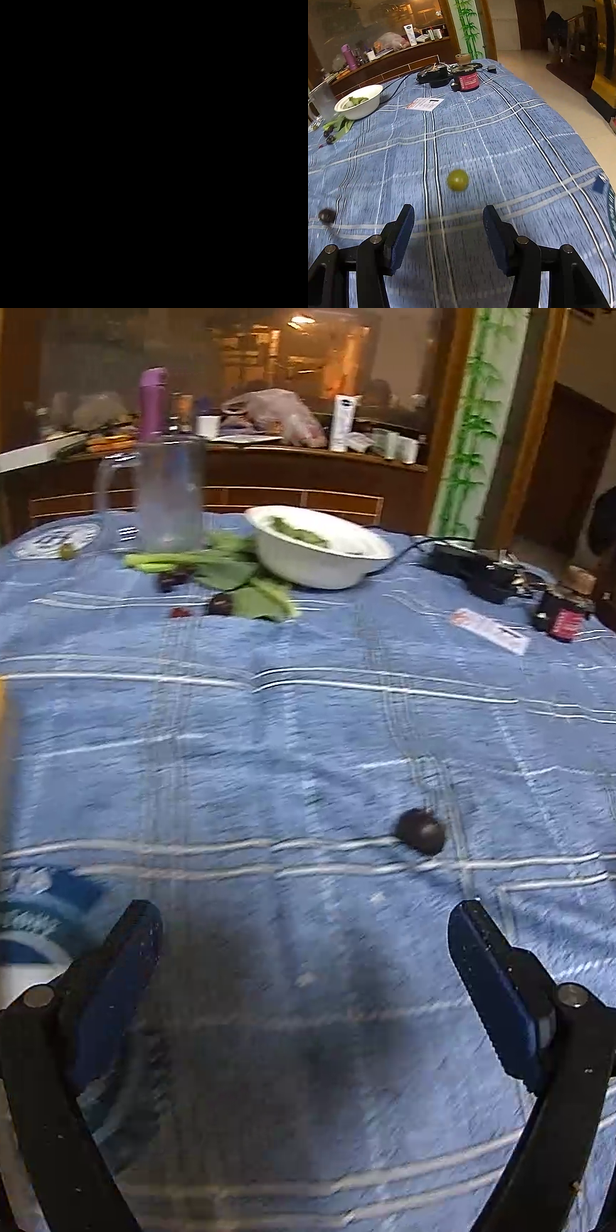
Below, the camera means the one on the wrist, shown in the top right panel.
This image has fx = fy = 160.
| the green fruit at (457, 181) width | 2.5 cm. |
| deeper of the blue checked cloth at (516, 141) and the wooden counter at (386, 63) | The wooden counter. |
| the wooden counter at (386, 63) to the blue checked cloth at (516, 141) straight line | 104.2 cm. |
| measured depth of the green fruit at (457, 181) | 17.2 cm. |
